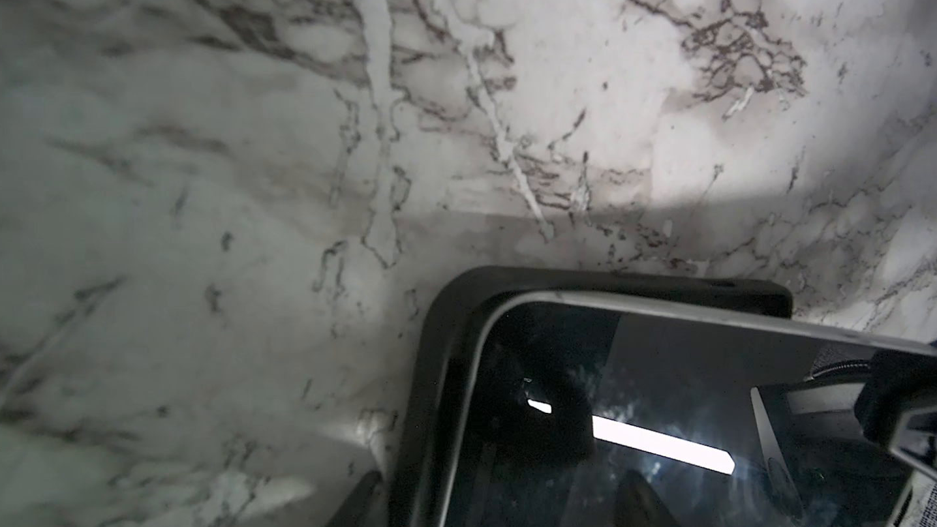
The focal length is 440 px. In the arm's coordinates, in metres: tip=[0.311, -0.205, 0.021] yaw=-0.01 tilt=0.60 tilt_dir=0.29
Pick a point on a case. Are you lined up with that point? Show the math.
Case: at (418, 422)
Where the gripper would land if lowered vertically: (495, 501)
Error right in the picture ≈ -0.012 m
Error up in the picture ≈ 0.017 m
Picture right, in the arm's axes = (cos(yaw), sin(yaw)) = (cos(-0.01), sin(-0.01)) = (1.000, -0.010)
Picture up, in the arm's axes = (-sin(yaw), cos(yaw)) = (0.010, 1.000)
Move = error right * picture right + error up * picture up = -0.012 * (1.000, -0.010) + 0.017 * (0.010, 1.000) = (-0.012, 0.017) m
New position = tip + move = (0.311, -0.205) + (-0.012, 0.017) = (0.299, -0.188) m
Distance to move = sqrt((-0.012)^2 + 0.017^2) = 0.021 m
Lined up (within 0.02 m)? 0.021 >= 0.02, so no
